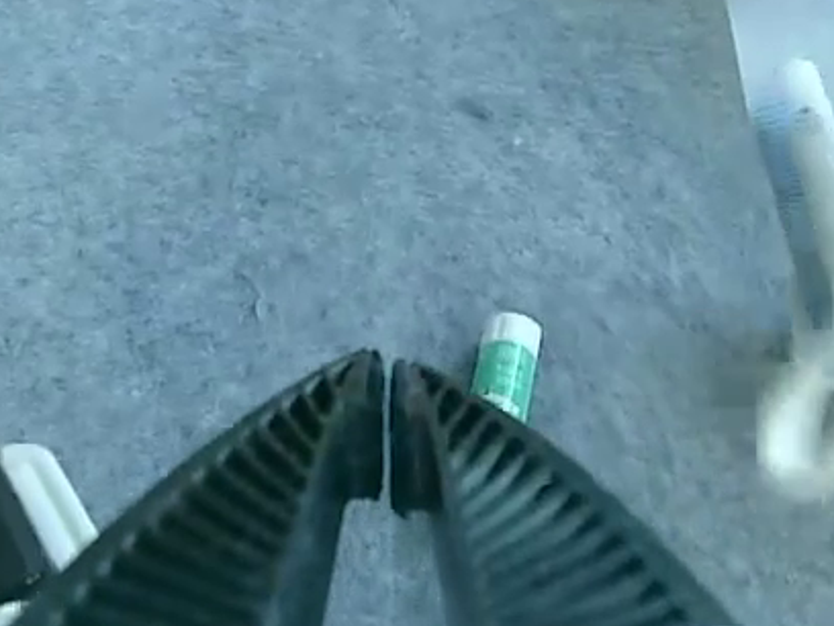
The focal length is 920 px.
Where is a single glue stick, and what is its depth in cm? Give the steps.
Position in the image: (505, 363)
Edge pixels: (474, 358), (536, 371)
Span in the image = sqrt((536 - 474)**2 + (371 - 358)**2) = 63 px
Physical span ~ 2.0 cm
Depth = focal length * physical span / span in the image = 920 * 2.0 / 63 = 29.2 cm
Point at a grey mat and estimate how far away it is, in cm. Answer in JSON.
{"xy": [187, 117], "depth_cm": 37.4}
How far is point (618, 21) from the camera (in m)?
0.448
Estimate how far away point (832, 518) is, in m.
0.285
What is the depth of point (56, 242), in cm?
32.7
